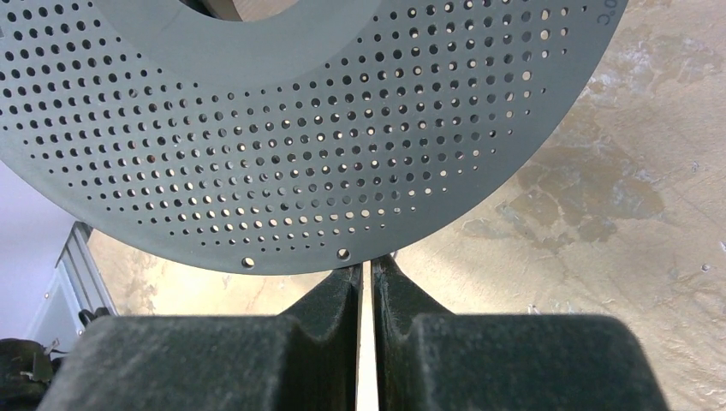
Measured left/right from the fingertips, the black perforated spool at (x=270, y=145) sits 26 mm to the left.
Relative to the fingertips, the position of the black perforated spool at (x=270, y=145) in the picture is higher.
